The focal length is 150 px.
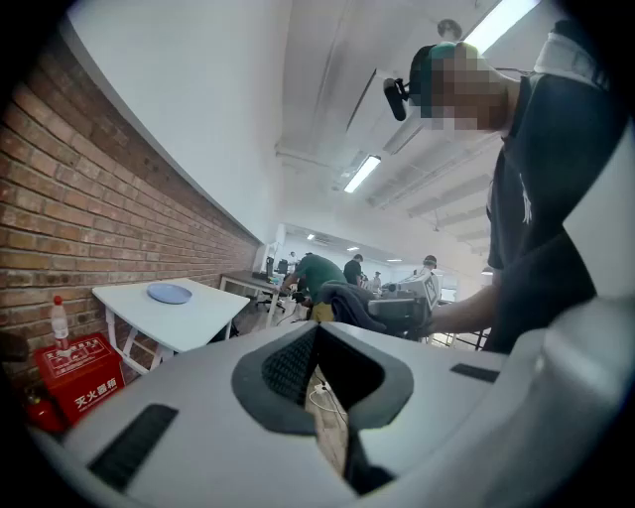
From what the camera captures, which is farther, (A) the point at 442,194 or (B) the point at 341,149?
(A) the point at 442,194

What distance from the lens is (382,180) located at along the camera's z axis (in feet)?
9.714

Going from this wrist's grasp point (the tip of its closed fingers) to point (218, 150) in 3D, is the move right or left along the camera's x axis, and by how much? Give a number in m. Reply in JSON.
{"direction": "left", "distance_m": 0.667}

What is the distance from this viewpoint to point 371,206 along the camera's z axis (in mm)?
4095

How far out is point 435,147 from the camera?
1.665 m

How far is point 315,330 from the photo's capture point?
0.324 feet

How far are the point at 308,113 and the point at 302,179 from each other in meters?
1.837

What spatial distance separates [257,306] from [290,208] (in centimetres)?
266.3

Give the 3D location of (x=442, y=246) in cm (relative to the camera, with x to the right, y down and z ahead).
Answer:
(422.2, -12.6, 415.8)

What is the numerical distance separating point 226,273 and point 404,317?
2270 mm

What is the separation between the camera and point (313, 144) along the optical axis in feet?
7.580

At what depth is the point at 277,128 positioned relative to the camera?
1.791m

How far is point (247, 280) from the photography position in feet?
6.474

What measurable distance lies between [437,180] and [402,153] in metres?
0.843

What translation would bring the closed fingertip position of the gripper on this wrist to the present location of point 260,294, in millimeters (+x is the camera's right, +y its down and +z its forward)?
(-1422, 1088, 3609)

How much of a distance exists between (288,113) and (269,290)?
2.568 m

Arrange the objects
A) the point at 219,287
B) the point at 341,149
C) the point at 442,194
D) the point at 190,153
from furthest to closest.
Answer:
1. the point at 442,194
2. the point at 341,149
3. the point at 219,287
4. the point at 190,153

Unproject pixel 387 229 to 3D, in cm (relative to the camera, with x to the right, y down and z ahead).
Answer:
(212.2, -60.7, 415.5)

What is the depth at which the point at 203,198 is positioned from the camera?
1049mm

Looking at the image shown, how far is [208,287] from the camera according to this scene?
105.0cm

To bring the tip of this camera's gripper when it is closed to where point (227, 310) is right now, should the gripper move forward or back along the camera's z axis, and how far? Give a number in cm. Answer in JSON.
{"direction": "forward", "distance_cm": 66.3}

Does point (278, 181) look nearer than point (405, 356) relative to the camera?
No

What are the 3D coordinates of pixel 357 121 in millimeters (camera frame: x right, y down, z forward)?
(467, -1409, 1321)

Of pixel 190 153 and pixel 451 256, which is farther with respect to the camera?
pixel 451 256

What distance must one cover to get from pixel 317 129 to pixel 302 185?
187.9cm

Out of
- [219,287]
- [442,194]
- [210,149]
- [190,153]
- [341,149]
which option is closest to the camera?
[190,153]

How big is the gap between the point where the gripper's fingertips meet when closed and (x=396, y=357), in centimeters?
6.0
